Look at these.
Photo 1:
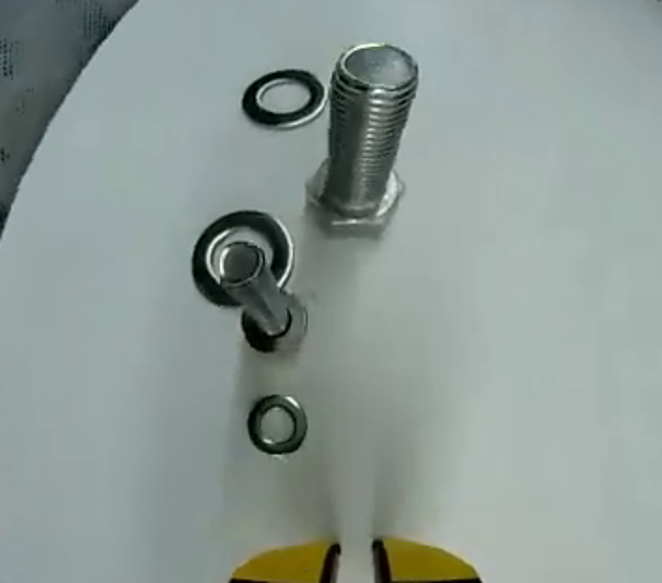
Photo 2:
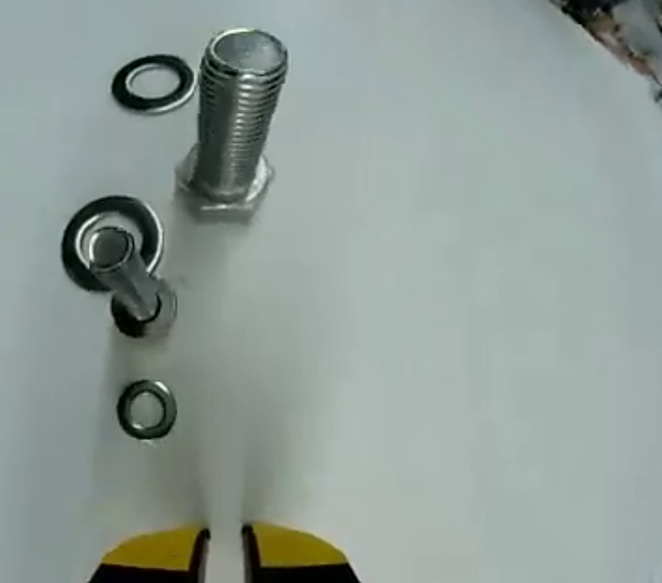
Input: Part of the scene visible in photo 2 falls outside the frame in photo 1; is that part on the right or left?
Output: Right
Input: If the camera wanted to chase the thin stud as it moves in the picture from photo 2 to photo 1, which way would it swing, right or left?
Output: Right
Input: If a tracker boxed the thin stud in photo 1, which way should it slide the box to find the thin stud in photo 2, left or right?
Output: Left
